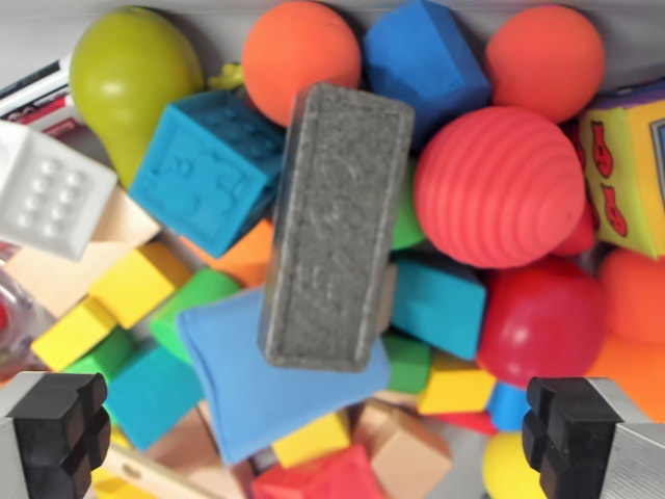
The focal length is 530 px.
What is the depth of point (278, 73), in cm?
24.8
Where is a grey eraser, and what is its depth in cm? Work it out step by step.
Position in the image: (349, 135)
Edges: (309, 368), (357, 90)
Span in the image = √((357 − 309)² + (368 − 90)²) = 282 px
Physical span ≈ 12.7 cm
Distance from the camera = focal length × physical span / span in the image = 530 × 12.7 / 282 = 23.9 cm
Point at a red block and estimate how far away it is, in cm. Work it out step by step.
Position in the image: (343, 473)
Edges: (266, 471), (372, 471)
Span in the image = 372 − 266 = 106 px
Physical span ≈ 6.8 cm
Distance from the camera = focal length × physical span / span in the image = 530 × 6.8 / 106 = 34.0 cm
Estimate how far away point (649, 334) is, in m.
0.307
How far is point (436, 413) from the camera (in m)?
0.357
